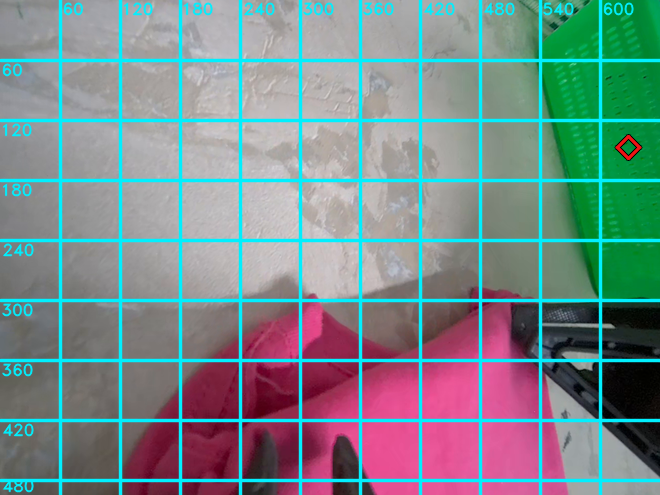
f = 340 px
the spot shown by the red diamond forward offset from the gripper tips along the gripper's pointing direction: 28 cm
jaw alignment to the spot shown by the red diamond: 33 cm right, 3 cm up
